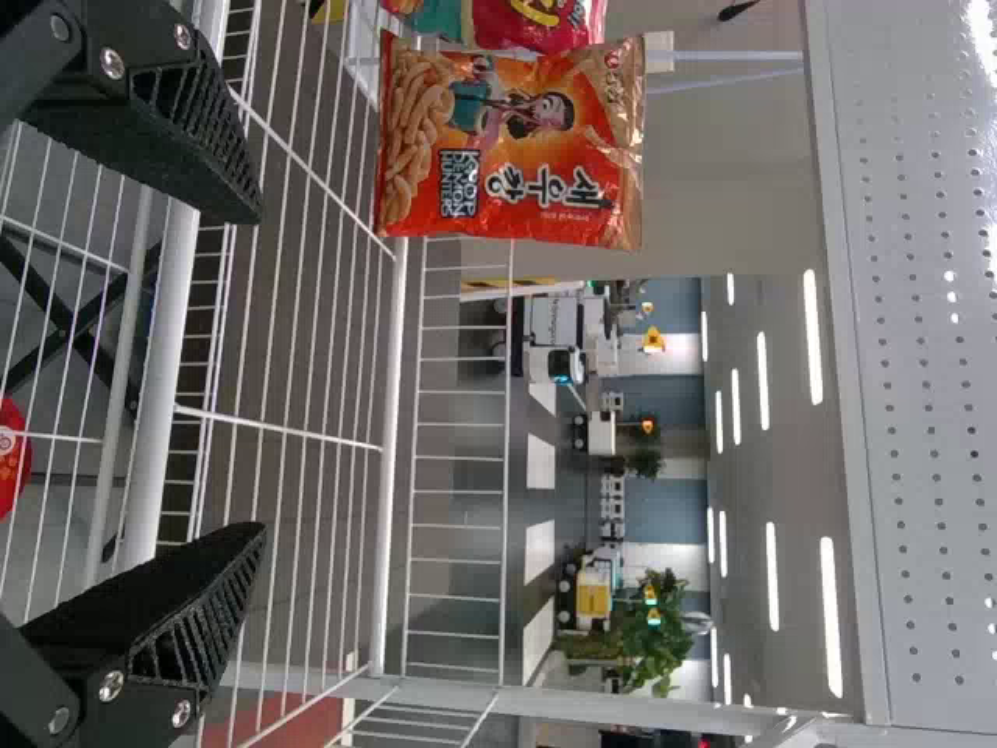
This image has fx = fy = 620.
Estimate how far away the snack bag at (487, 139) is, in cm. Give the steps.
Real size ≈ 20.4 cm
Opposite edges: (381, 137), (641, 144)
Size in the image = √((641 − 381)² + (144 − 137)²) = 260 px
Distance from the camera = focal length × real size / size in the image = 620 × 20.4 / 260 = 48.6 cm
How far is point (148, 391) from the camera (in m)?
0.27
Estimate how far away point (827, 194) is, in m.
0.47
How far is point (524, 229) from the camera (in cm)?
48.2
